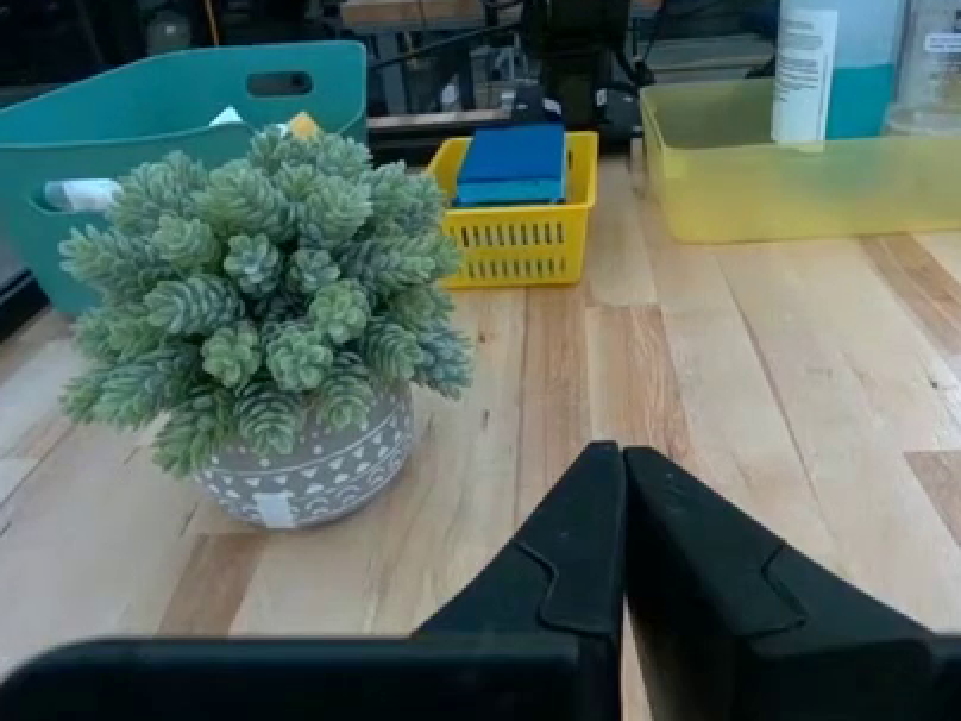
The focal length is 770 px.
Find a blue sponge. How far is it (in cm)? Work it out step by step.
Pixel: (512, 172)
Endpoints: (463, 167), (567, 162)
Apparent size = √((567 - 463)² + (167 - 162)²) = 104 px
Actual size ≈ 6.6 cm
Depth = focal length · actual size / apparent size = 770 · 6.6 / 104 = 48.9 cm
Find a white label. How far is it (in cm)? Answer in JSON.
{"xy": [807, 27], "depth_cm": 53.7}
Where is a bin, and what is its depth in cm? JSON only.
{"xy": [210, 77], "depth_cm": 63.3}
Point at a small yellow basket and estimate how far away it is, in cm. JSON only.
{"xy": [522, 241], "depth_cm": 45.9}
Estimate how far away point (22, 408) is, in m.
0.404
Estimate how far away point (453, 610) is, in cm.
6.2
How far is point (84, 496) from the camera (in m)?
0.337
